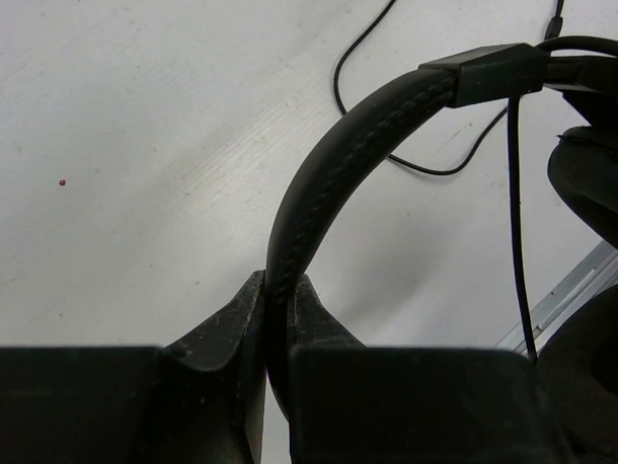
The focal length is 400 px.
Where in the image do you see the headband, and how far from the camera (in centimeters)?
(324, 184), 10.2 centimeters

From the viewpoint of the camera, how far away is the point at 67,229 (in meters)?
0.27

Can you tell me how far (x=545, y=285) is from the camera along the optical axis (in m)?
0.34

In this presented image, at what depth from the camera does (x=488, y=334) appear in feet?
1.08

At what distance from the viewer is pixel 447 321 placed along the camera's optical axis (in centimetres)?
32.3

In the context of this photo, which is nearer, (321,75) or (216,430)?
(216,430)

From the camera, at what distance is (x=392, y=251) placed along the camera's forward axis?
12.38 inches

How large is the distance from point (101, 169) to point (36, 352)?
0.28 meters

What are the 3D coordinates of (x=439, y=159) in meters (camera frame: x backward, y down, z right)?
(-0.322, -0.058, 0.104)

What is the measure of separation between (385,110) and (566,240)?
32.0cm

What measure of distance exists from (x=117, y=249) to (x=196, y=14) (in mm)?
179

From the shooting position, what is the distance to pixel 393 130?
10.0 cm

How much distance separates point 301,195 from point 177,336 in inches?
8.57

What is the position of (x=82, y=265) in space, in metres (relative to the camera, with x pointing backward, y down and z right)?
(-0.271, 0.024, -0.158)

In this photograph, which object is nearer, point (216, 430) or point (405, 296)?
point (216, 430)

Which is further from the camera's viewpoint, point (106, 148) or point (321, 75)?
point (321, 75)

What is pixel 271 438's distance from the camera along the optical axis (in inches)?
11.57

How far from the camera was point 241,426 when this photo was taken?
7.0 cm
